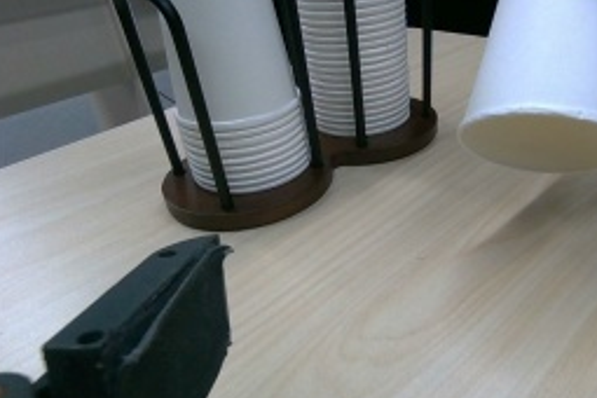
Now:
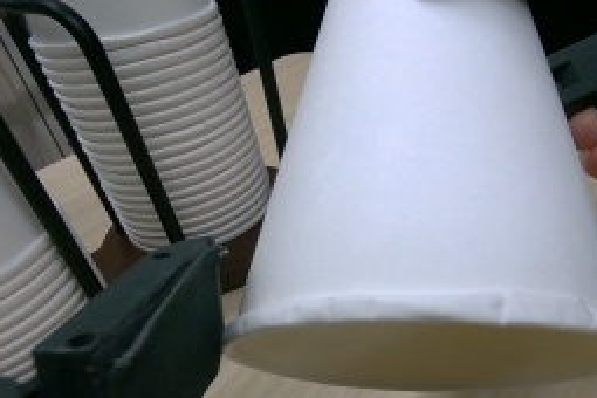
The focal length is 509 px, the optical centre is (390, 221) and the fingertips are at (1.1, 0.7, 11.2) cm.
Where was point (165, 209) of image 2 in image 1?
[358, 101]
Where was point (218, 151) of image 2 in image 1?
[392, 67]
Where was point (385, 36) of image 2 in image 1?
out of view
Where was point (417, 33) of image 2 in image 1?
out of view
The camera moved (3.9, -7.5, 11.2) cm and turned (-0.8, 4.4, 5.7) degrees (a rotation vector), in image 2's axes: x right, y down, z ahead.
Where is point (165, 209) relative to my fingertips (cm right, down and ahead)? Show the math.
In image 1: (358, 101)
Lens distortion: small
Without the rotation = (358, 101) rotated by (0.8, -4.4, -5.7) degrees = (306, 98)
Shift in x = 306 - 165 = 141 px
Pixels from centre = 306 - 390 = -84 px
Depth = (focal length * move right - pixels from centre * move ahead) / shift = (509 * 3.9 - (-84) * 11.2) / 141 = (1985.1 - (-940.8)) / 141 = 2925.9 / 141 = 20.8 cm
Right of the camera = (x - centre x) * depth / focal length = (165 - 390) * 20.8 / 509 = -9.2 cm
Down from the camera = (y - centre y) * depth / focal length = (209 - 221) * 20.8 / 509 = -0.5 cm
Offset = (right, down, depth) - fingertips = (-9.2, -0.5, 20.8) - (1.1, 0.7, 11.2) = (-10.3, -1.2, 9.6) cm
Between the fingers? no
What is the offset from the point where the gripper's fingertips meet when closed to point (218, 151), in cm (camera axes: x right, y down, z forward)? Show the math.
In image 1: (392, 67)
Lens distortion: small
Without the rotation = (392, 67) rotated by (0.8, -4.4, -5.7) degrees = (337, 61)
Shift in x = 337 - 218 = 119 px
Pixels from centre = 337 - 390 = -53 px
Depth = (focal length * move right - pixels from centre * move ahead) / shift = (509 * 3.9 - (-53) * 11.2) / 119 = (1985.1 - (-593.6)) / 119 = 2578.7 / 119 = 21.7 cm
Right of the camera = (x - centre x) * depth / focal length = (218 - 390) * 21.7 / 509 = -7.3 cm
Down from the camera = (y - centre y) * depth / focal length = (151 - 221) * 21.7 / 509 = -3.0 cm
Offset = (right, down, depth) - fingertips = (-7.3, -3.0, 21.7) - (1.1, 0.7, 11.2) = (-8.4, -3.7, 10.5) cm
Between the fingers? no
